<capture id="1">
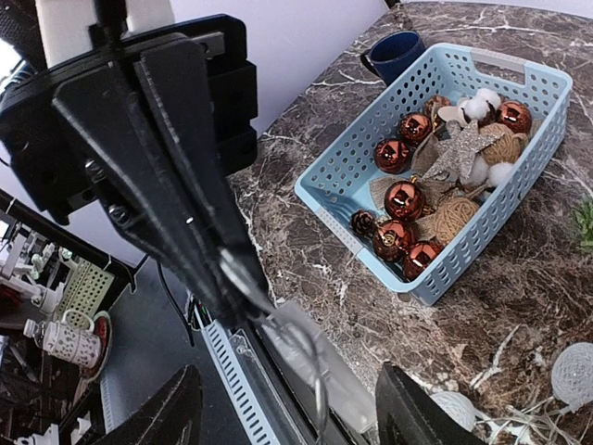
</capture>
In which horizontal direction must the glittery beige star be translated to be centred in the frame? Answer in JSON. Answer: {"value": "left"}
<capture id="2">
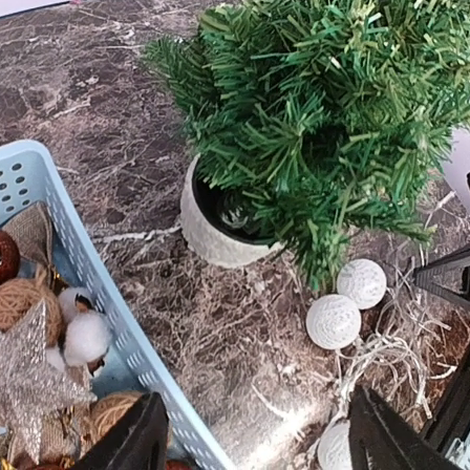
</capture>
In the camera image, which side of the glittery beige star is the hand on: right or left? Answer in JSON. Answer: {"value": "right"}
